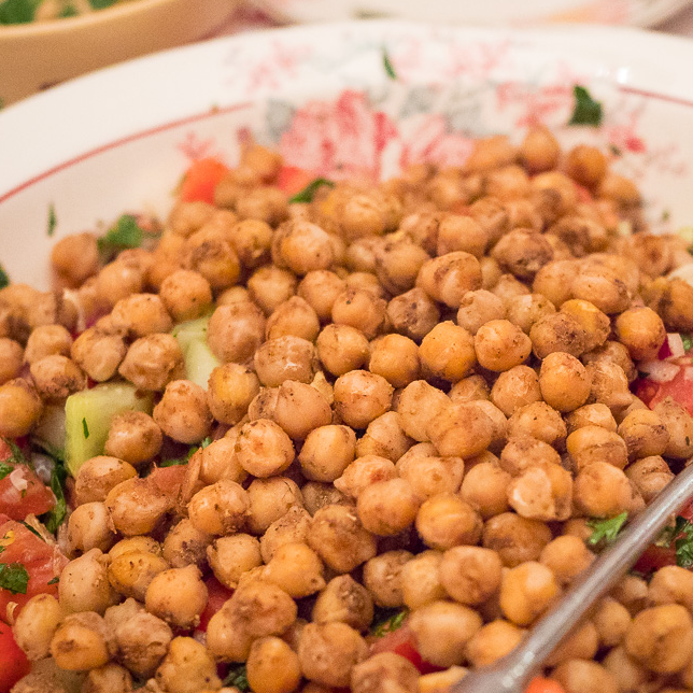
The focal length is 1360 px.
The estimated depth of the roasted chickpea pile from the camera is 0.247 m.
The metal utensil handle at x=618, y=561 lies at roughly 0.220 m from the camera.
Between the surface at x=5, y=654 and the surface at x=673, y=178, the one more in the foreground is the surface at x=5, y=654.
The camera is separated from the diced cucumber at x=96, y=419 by 0.272 m.
